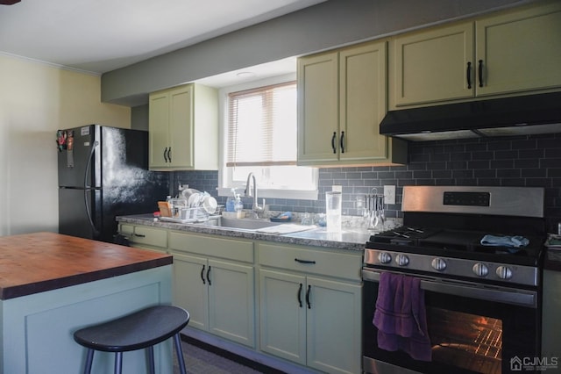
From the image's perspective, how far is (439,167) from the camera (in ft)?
7.79

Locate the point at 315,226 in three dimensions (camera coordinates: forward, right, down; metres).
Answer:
(2.76, 0.25, 0.28)

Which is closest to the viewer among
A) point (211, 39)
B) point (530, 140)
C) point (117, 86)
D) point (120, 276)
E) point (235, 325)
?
point (120, 276)

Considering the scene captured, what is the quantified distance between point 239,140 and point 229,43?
2.81ft

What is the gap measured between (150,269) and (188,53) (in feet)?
7.05

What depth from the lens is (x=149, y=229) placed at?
10.2ft

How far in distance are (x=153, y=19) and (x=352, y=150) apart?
5.46 ft

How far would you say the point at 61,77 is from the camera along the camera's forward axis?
3795 millimetres

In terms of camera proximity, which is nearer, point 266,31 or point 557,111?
point 557,111

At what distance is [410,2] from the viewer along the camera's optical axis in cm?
211

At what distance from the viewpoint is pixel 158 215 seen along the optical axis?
3375 mm

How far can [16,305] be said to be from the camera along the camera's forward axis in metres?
1.32

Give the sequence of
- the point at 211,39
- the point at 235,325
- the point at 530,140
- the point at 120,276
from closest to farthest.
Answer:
the point at 120,276 < the point at 530,140 < the point at 235,325 < the point at 211,39

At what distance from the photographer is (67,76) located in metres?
3.84

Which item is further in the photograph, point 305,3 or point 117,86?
point 117,86

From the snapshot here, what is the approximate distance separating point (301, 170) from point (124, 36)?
1.74 metres

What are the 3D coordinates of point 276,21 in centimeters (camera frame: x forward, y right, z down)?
(265, -3, -115)

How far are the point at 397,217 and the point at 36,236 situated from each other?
2.31 meters

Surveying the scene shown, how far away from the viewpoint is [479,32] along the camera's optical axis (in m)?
1.95

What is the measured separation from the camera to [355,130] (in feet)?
7.77

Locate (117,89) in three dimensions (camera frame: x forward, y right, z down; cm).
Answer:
(389, -165, -99)

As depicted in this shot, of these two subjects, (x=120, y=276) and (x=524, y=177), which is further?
(x=524, y=177)

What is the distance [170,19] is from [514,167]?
2395 mm
